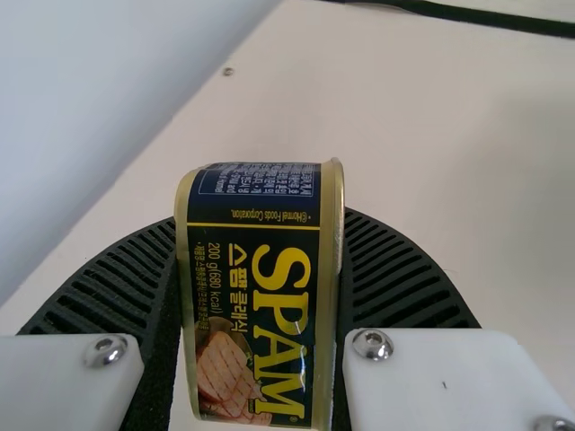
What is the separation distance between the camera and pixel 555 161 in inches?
11.98

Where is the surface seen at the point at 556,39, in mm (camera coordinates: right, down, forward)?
(283, -180, 366)

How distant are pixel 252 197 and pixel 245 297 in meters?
0.03

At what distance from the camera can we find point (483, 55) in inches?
14.92

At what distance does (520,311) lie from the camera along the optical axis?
0.842ft

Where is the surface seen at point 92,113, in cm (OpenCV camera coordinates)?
(-23.4, -11.6, 41.8)

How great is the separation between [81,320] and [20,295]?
404 millimetres

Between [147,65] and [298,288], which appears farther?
[147,65]

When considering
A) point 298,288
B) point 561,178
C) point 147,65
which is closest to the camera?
point 298,288

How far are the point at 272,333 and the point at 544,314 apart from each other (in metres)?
0.24

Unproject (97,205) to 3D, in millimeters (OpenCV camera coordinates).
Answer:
(-233, -6, 426)

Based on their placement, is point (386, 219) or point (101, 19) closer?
point (386, 219)

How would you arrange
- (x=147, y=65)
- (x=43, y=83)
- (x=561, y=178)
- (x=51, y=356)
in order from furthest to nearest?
(x=147, y=65) → (x=43, y=83) → (x=561, y=178) → (x=51, y=356)

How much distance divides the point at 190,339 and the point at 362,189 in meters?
0.26

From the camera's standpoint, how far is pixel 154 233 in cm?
11.3

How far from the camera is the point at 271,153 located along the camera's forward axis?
15.33 inches

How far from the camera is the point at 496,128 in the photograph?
1.094ft

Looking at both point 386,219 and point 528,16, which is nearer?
point 386,219

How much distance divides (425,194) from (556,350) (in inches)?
5.90

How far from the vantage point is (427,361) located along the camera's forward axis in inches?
2.49

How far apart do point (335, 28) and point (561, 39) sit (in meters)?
0.25

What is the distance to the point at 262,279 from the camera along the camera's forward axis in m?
0.10

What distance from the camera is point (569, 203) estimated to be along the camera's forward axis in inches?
11.21
